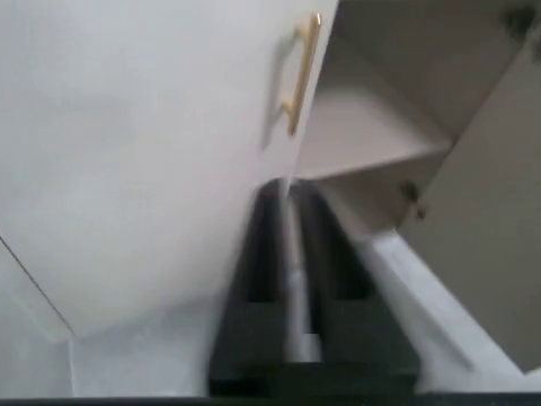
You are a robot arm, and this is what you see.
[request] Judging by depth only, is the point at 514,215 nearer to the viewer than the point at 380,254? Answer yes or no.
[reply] yes
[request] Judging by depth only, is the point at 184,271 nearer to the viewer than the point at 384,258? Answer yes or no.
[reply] yes
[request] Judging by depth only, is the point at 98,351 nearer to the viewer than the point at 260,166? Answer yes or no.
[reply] no
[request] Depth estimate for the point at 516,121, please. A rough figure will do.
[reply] 64 centimetres
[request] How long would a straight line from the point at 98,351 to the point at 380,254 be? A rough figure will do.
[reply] 76 centimetres
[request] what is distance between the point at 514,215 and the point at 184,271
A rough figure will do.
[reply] 62 centimetres
